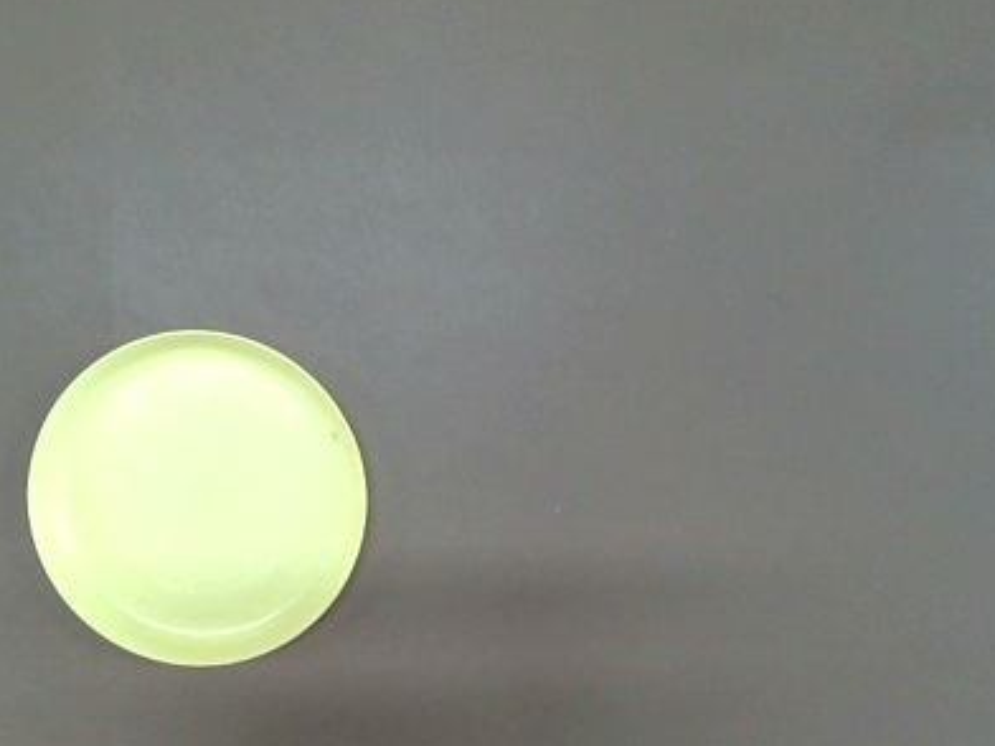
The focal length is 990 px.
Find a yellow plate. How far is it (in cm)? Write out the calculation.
Pixel: (194, 475)
Opposite edges: (29, 497), (366, 497)
Apparent size = 366 − 29 = 337 px
True size ≈ 18.7 cm
Distance = focal length × true size / apparent size = 990 × 18.7 / 337 = 54.9 cm
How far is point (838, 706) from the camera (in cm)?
57.3
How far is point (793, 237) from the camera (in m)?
0.542
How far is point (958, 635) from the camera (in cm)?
56.9
